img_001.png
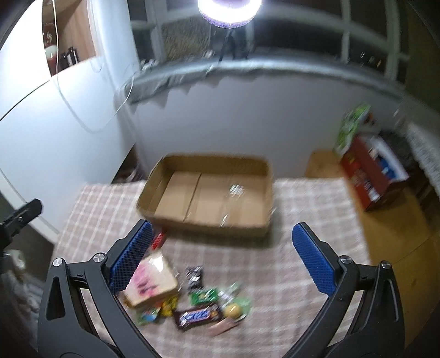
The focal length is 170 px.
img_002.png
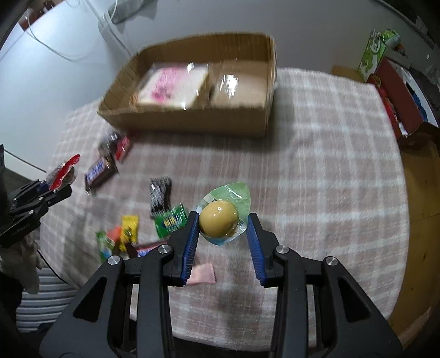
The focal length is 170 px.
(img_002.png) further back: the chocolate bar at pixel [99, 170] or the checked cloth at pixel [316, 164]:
the chocolate bar
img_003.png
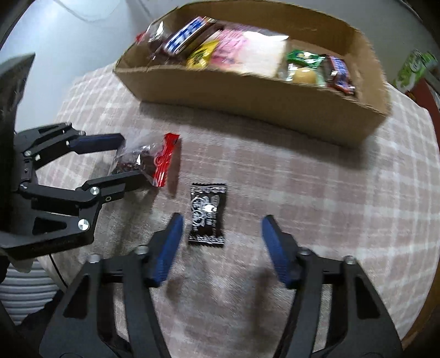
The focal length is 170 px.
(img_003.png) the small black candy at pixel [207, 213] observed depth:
4.9 inches
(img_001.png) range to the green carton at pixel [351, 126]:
23.6 inches
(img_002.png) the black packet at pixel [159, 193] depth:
7.7 inches
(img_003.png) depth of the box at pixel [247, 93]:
4.3 inches
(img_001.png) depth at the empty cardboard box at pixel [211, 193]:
15.1 inches
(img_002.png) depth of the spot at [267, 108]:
5.9 inches
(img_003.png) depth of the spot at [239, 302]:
4.2 inches
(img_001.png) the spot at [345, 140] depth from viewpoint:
26.2 inches
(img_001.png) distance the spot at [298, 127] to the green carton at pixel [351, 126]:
11.0 inches
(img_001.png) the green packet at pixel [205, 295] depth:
8.8 inches
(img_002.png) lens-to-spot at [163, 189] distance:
7.7 inches
